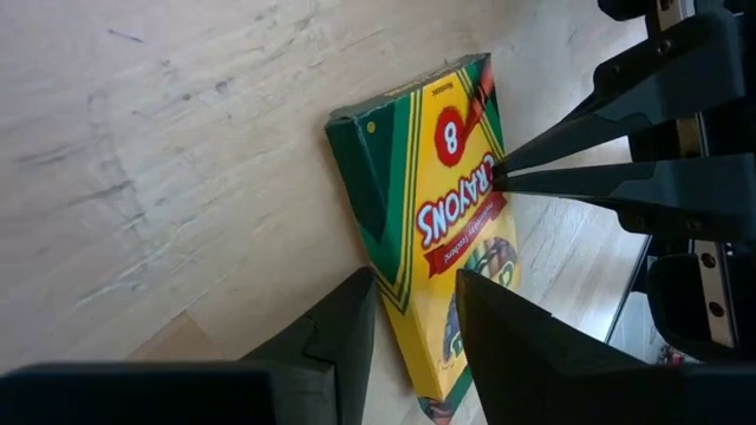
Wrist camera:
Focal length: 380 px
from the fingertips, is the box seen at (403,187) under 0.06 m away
Yep

